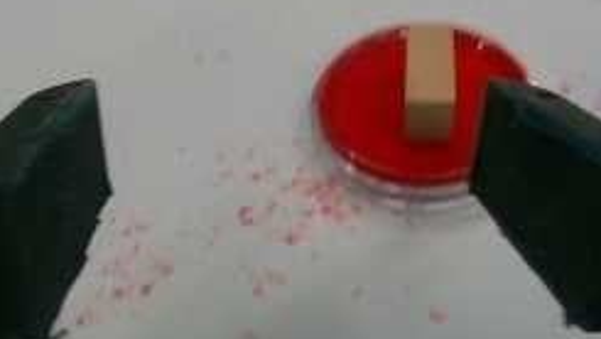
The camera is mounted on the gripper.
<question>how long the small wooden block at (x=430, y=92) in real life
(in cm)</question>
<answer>4.1 cm.</answer>
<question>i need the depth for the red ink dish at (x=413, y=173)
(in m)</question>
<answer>The depth is 0.172 m.</answer>
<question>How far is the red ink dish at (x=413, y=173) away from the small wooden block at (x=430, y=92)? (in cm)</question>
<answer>Straight line: 2.6 cm.</answer>
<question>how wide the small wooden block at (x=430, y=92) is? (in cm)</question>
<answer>1.5 cm</answer>
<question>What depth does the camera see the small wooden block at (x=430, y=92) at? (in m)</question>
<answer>That's 0.169 m.</answer>
